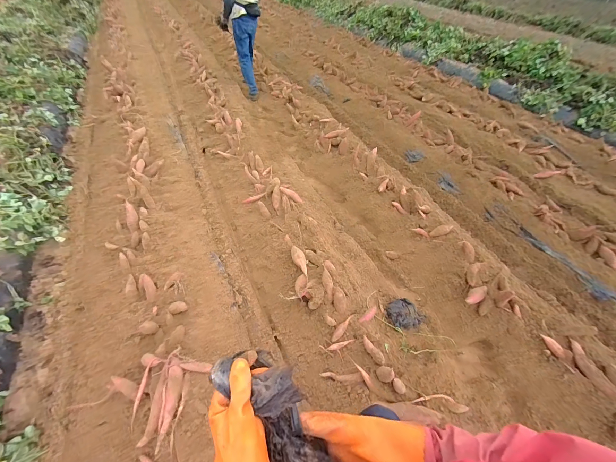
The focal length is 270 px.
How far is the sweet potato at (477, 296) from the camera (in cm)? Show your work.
Endpoints: (465, 298), (487, 293)
Real span ≈ 13.7 cm
Span in the image = √((487 - 465)² + (298 - 293)²) = 23 px
Depth = focal length × real span / span in the image = 270 × 13.7 / 23 = 160.8 cm
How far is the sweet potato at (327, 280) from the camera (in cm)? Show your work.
Endpoints: (323, 264), (332, 301)
Real span ≈ 21.1 cm
Span in the image = √((332 - 323)² + (301 - 264)²) = 38 px
Depth = focal length × real span / span in the image = 270 × 21.1 / 38 = 149.9 cm
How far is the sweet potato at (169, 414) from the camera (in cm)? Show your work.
Endpoints: (176, 363), (157, 454)
Real span ≈ 37.1 cm
Span in the image = √((176 - 157)² + (454 - 363)²) = 93 px
Depth = focal length × real span / span in the image = 270 × 37.1 / 93 = 107.7 cm
